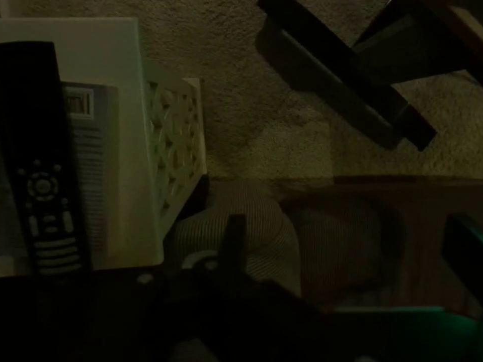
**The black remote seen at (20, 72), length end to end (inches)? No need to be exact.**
8 inches

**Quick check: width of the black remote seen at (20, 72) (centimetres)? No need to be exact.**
6 centimetres

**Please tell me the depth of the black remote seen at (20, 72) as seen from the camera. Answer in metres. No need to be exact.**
0.31 metres

